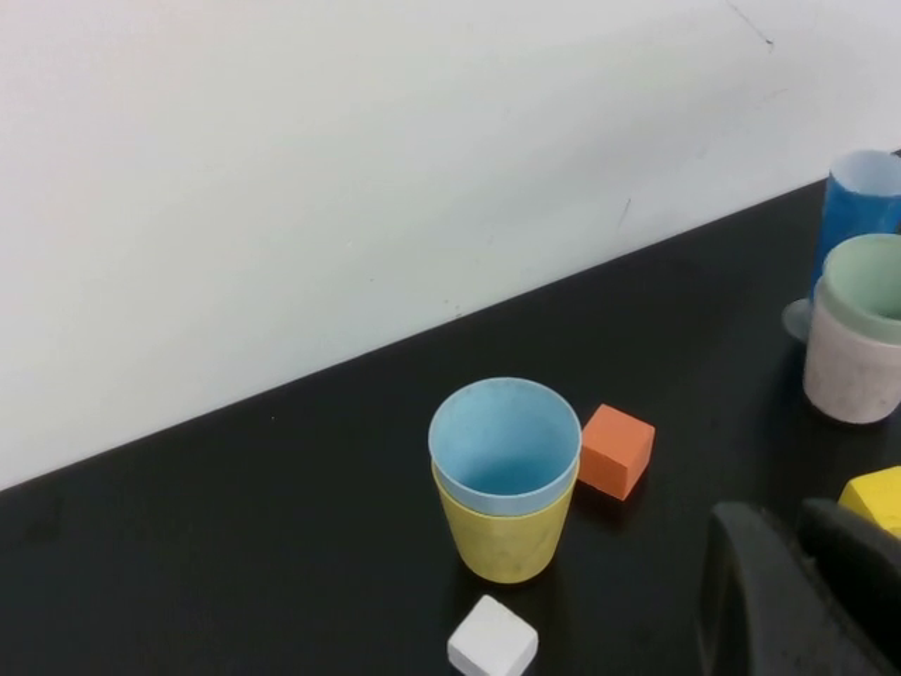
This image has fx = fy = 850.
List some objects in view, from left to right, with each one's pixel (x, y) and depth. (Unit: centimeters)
white cube: [492, 640]; 44.7 cm
yellow cup: [499, 549]; 45.8 cm
light blue cup: [504, 447]; 48.0 cm
orange cube: [617, 445]; 52.1 cm
light green cup: [852, 373]; 53.7 cm
blue cup: [863, 188]; 54.7 cm

